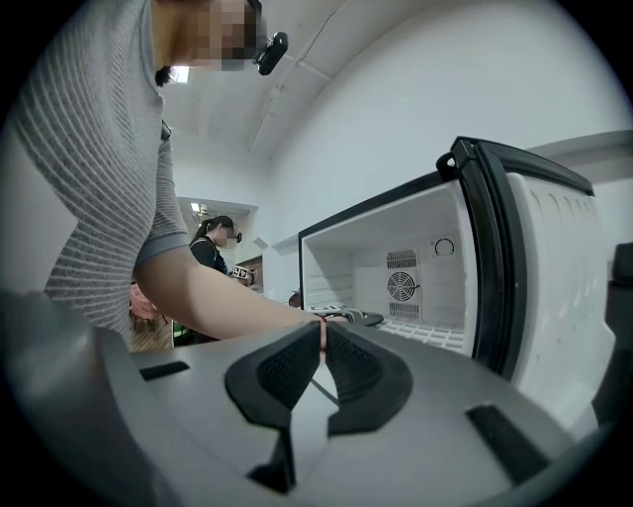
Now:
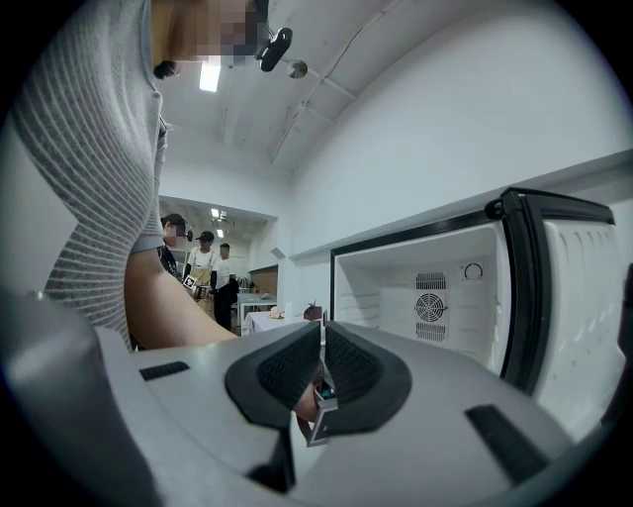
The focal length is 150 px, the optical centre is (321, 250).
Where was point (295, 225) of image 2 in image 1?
[275, 213]
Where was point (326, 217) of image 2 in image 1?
[305, 203]
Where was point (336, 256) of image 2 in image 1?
[303, 238]
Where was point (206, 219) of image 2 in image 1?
[187, 214]
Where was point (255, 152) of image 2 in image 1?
[231, 142]
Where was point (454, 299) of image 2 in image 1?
[426, 276]
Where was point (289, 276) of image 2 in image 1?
[273, 266]
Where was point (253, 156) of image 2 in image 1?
[230, 146]
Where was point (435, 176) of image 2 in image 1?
[410, 155]
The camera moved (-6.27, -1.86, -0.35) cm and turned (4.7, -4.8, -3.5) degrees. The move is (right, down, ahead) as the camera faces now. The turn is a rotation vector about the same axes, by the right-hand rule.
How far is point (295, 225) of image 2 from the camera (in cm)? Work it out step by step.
Same point in image 1: (275, 213)
Lens distortion: small
Corrected for the turn = (275, 213) rotated by (-4.7, 4.8, 3.5) degrees = (291, 224)
Shift in x = 291 - 295 = -4 px, too small to triangulate
Depth ≈ 212.9 cm
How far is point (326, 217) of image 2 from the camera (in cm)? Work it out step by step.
Same point in image 1: (305, 203)
Lens distortion: small
Corrected for the turn = (305, 203) rotated by (-4.7, 4.8, 3.5) degrees = (320, 216)
Shift in x = 320 - 326 = -6 px, too small to triangulate
Depth ≈ 146.6 cm
